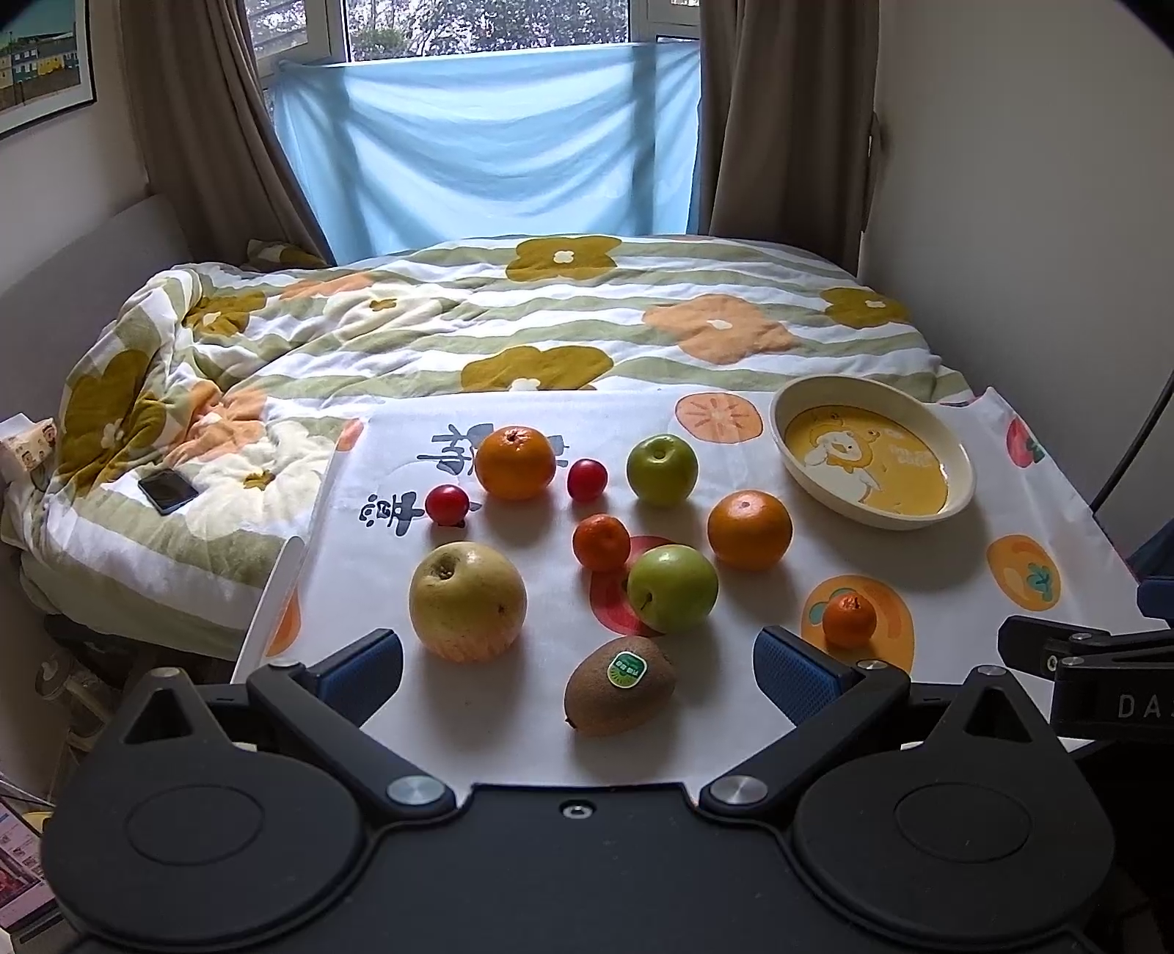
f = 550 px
| depth order the blue sheet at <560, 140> vs the flowered quilt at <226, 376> - farther | The blue sheet |
| depth reading for the brown kiwi | 10.9 in |
| required jaw opening for the brown kiwi | 2.5 in |
| range to the dark phone at <165, 488> | 28.7 in |
| the brown kiwi at <596, 707> → the flowered quilt at <226, 376> length | 42.0 in |
